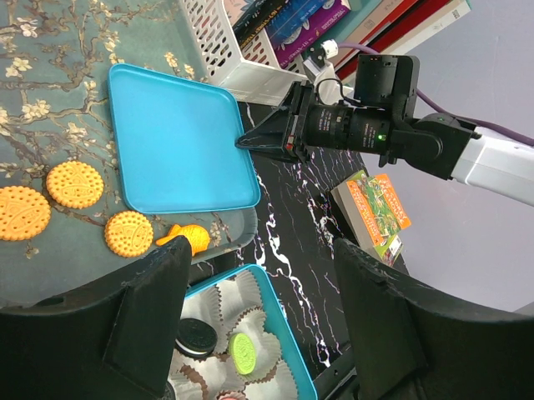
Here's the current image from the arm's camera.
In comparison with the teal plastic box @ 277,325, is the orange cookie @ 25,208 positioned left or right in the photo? left
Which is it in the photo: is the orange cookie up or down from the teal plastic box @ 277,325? up
